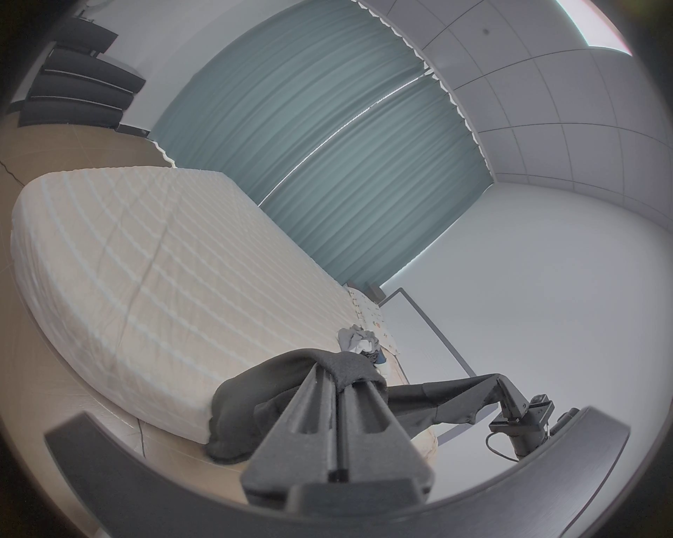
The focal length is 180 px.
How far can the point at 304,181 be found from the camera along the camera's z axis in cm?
170.7

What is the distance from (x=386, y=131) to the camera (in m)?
1.584

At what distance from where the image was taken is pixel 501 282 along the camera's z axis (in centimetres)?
116.8

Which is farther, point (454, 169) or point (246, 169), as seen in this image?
point (454, 169)

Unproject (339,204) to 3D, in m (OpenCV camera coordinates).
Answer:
(0.038, -0.678, 1.846)

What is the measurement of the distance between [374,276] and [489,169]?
2.251 metres

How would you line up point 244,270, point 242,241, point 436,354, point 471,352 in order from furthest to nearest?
point 436,354
point 471,352
point 242,241
point 244,270

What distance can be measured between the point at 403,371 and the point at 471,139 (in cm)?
276.5

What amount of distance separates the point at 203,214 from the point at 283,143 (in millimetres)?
1315

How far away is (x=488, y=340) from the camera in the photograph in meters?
0.988

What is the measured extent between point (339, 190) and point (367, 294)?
126.6 centimetres

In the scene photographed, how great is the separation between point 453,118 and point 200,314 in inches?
112.09

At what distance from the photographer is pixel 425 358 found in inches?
48.78

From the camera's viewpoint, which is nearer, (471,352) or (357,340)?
(357,340)

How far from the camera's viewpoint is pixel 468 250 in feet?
5.402

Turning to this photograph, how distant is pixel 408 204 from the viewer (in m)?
1.935

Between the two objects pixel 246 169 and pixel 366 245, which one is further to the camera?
pixel 366 245

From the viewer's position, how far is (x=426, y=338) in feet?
4.457

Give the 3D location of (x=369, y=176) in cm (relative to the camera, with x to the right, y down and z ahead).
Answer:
(35.7, -96.3, 176.5)

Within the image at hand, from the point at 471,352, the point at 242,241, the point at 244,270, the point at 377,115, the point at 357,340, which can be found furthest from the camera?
the point at 377,115

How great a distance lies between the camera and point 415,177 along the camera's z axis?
71.47 inches

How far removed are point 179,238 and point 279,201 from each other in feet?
4.665

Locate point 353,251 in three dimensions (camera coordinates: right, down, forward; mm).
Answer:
(208, -201, 2088)
